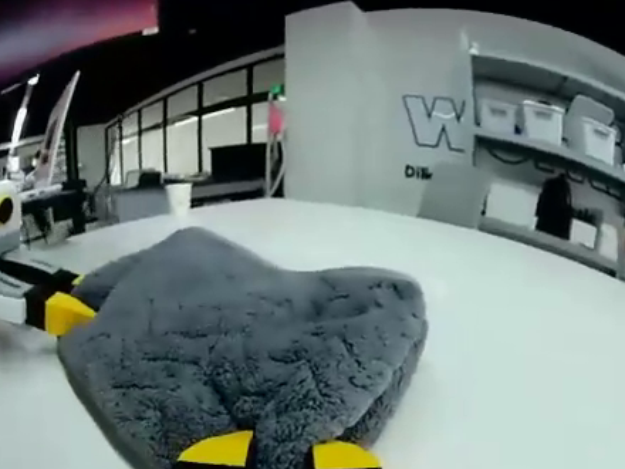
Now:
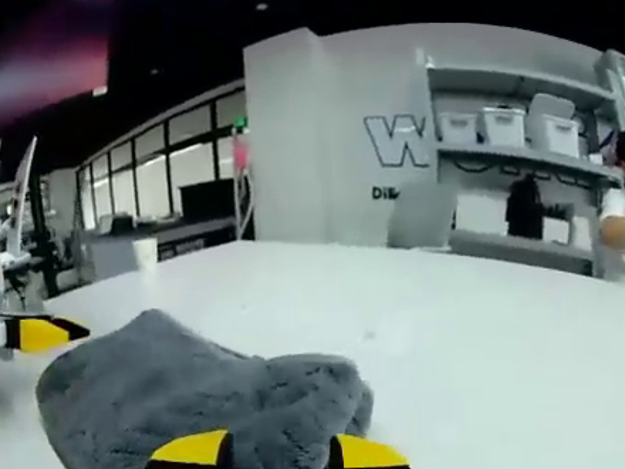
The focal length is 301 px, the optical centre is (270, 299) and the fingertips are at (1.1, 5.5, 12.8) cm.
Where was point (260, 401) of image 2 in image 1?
[315, 312]
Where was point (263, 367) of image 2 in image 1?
[317, 278]
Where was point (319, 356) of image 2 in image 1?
[381, 271]
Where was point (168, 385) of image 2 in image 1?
[211, 286]
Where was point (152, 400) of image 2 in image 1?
[194, 299]
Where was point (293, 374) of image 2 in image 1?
[352, 287]
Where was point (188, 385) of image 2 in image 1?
[234, 288]
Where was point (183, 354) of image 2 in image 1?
[228, 259]
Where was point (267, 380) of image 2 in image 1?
[323, 291]
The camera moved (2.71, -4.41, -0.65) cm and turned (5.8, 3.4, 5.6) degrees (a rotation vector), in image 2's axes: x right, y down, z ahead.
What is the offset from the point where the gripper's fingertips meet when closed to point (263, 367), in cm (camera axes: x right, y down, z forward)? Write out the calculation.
In image 1: (317, 278)
Lens distortion: small
Without the rotation = (317, 278) rotated by (-5.8, -3.4, -5.6) degrees = (298, 305)
Shift in y = 305 − 367 = -62 px
Pixels from centre = 305 − 299 = 6 px
Depth = (focal length × move down − pixels from centre × move ahead) / shift = (301 × (-4.41) − 6 × (-0.65)) / (-62) = (-1327.41 − (-3.9)) / (-62) = -1323.51 / (-62) = 21.3 cm
Right of the camera = (x − centre x) × depth / focal length = (263 − 270) × 21.3 / 301 = -0.5 cm
Down from the camera = (y − centre y) × depth / focal length = (367 − 299) × 21.3 / 301 = 4.8 cm
From the fingertips = (right, down, depth) − fingertips = (-0.5, 4.8, 21.3) − (1.1, 5.5, 12.8) = (-1.6, -0.7, 8.5) cm
Would closing now pinch that exact spot? no
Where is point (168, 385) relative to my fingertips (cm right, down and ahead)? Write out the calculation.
In image 1: (211, 286)
Lens distortion: too large to triangulate
Depth by eye ≈ 18.6 cm
Right of the camera ≈ -6.8 cm
Down from the camera ≈ 5.7 cm
From the fingertips = (right, down, depth) − fingertips = (-6.8, 5.7, 18.6) − (1.1, 5.5, 12.8) = (-7.9, 0.2, 5.8) cm
Would closing now pinch that exact spot? no
